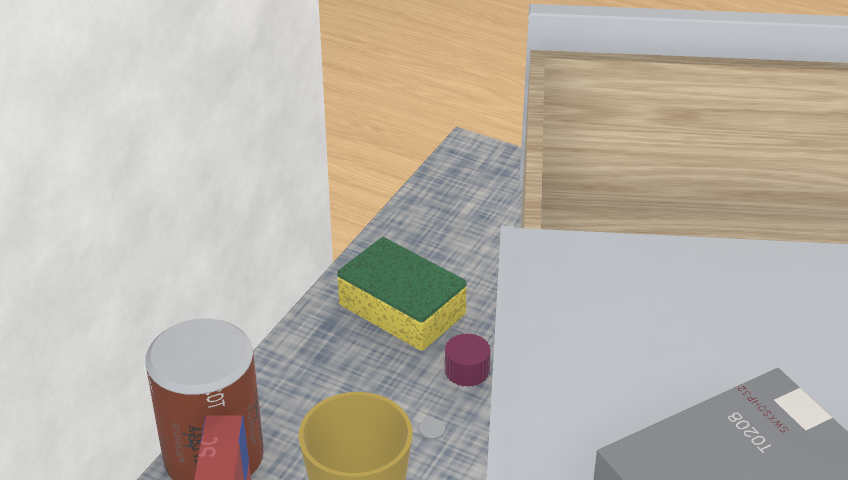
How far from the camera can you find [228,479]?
896 mm

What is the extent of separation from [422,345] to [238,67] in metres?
0.336

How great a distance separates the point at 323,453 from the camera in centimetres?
94.8

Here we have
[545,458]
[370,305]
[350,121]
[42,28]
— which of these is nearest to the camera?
[545,458]

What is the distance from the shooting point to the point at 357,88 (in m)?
2.507

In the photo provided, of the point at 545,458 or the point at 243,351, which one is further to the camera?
the point at 243,351

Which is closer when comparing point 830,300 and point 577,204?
point 830,300

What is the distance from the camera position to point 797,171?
2.639ft

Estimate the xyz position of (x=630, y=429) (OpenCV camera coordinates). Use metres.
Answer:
(0.077, 0.070, 0.514)

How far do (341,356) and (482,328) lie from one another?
4.67 inches

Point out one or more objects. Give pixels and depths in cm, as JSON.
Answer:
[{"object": "coin", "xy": [432, 428], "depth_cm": 104.7}, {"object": "sponge", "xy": [402, 293], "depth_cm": 111.1}]

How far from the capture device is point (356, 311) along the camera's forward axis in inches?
44.99

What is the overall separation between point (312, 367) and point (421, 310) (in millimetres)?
98

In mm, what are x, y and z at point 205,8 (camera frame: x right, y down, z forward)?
(-188, -199, 1192)

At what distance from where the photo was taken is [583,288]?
1.885 ft

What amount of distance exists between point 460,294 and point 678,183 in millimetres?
339

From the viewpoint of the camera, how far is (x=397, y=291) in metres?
1.113

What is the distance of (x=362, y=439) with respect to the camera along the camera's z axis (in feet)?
3.140
